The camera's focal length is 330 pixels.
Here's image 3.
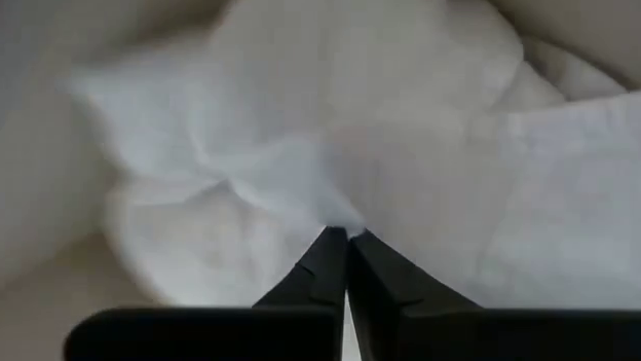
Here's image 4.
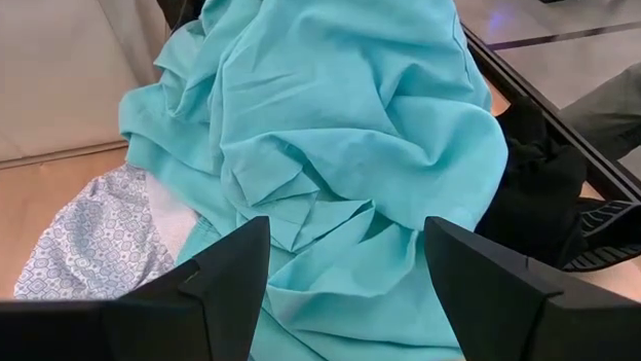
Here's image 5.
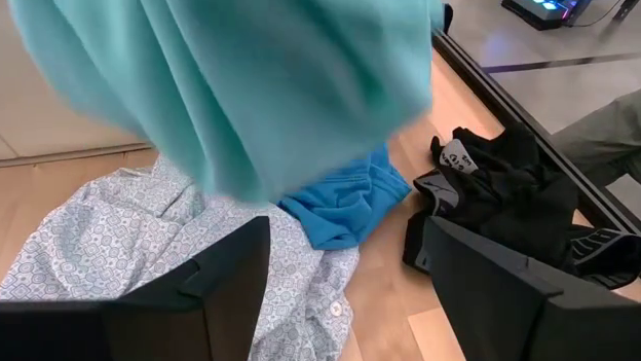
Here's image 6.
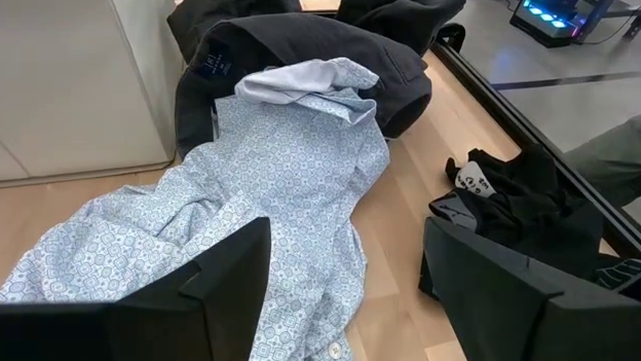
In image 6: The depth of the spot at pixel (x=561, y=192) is 31.7 cm.
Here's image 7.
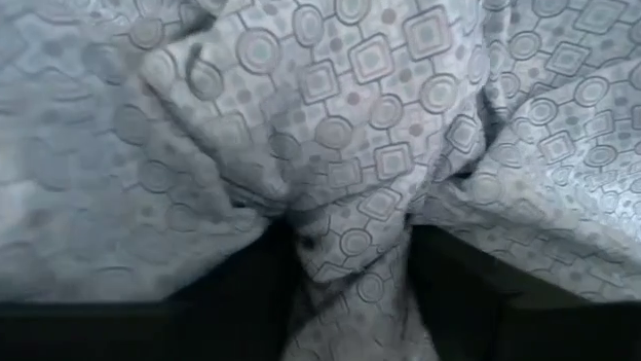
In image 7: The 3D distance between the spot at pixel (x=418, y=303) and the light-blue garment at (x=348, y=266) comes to 2.6 cm.
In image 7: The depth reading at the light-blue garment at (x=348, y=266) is 8.6 cm.
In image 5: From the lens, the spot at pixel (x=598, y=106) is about 197.1 cm away.
